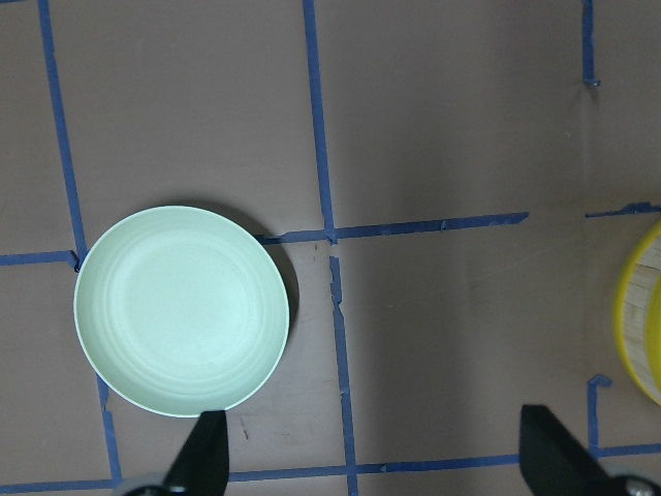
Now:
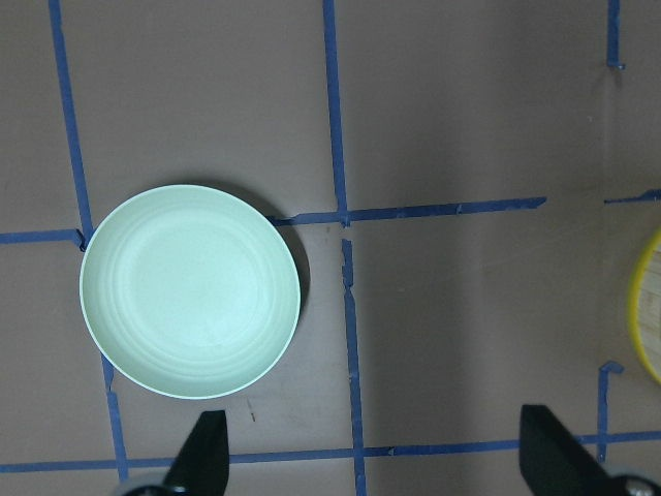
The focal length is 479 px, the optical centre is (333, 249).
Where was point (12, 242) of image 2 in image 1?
[9, 265]
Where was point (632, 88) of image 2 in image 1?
[609, 104]
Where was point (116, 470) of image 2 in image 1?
[110, 490]
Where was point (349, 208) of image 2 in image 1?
[336, 225]
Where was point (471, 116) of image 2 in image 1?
[452, 135]
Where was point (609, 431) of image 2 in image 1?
[600, 445]
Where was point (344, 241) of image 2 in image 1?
[331, 258]
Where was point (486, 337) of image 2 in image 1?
[475, 351]
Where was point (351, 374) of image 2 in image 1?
[342, 391]
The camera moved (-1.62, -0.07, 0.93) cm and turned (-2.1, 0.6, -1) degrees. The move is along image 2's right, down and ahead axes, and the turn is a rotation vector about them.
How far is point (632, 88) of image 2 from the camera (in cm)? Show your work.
In image 1: (609, 104)
Lens distortion: small
Corrected for the turn = (609, 104) rotated by (2.1, -0.6, 1) degrees = (608, 90)
Parallax in x = 608 - 632 = -24 px
Pixels from centre = 608 - 333 = 275 px
Depth = (focal length × move right - pixels from centre × move ahead) / parallax = (479 × (-1.62) - 275 × 0.93) / (-24) = (-775.98 - 255.75) / (-24) = -1031.73 / (-24) = 43.0 cm
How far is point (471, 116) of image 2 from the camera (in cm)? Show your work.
In image 1: (452, 135)
Lens distortion: small
Corrected for the turn = (452, 135) rotated by (2.1, -0.6, 1) degrees = (450, 119)
Parallax in x = 450 - 471 = -21 px
Pixels from centre = 450 - 333 = 117 px
Depth = (focal length × move right - pixels from centre × move ahead) / parallax = (479 × (-1.62) - 117 × 0.93) / (-21) = (-775.98 - 108.81) / (-21) = -884.79 / (-21) = 42.1 cm
